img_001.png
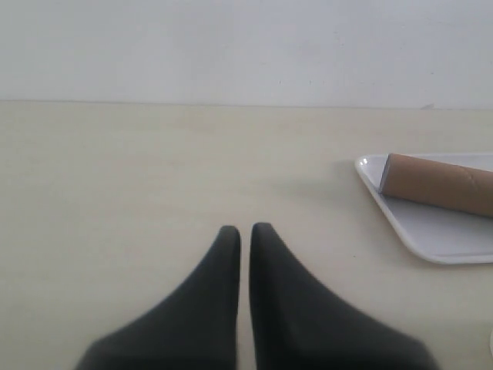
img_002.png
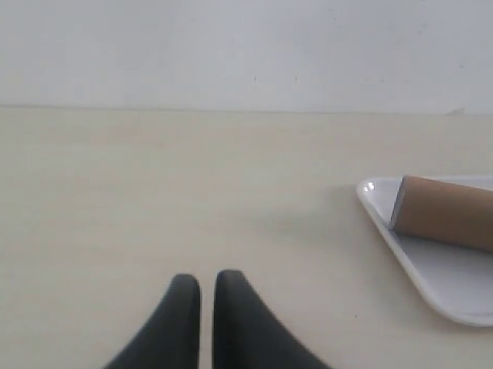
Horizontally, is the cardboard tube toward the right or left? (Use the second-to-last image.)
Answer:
right
